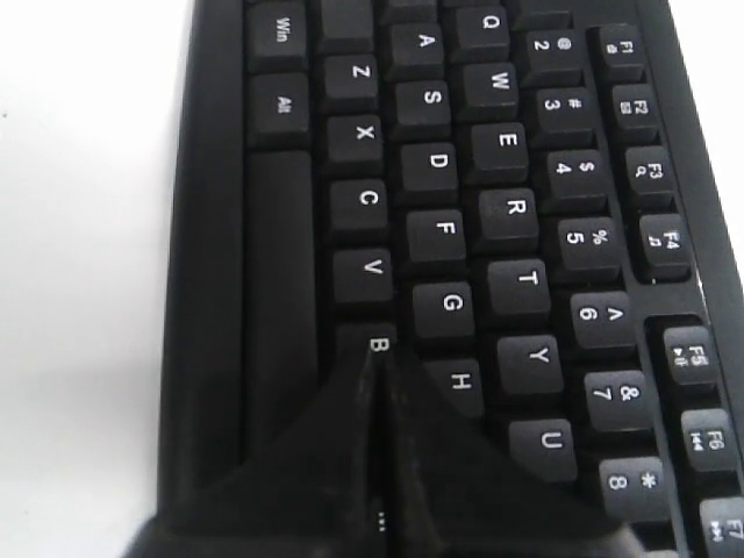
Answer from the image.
**In the wrist camera, up or down from the end effector centerline, how far is the key at (274, 34), in inches? Use signs: + is down.**
-3.0

**How much up or down, in end-effector terms, separates the jaws' aim from the keyboard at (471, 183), in inches? Count down as positive.**
-1.5

**How much left-right adjustment before the fingers are lined up with the key at (274, 34), in inches? Positive means left.**
1.1

**Estimate how much forward motion is left before the fingertips come level with the keyboard. (Unit: inches)**
1.8

**Which way should I jog the tool to line it up with the keyboard, left or right?**
right

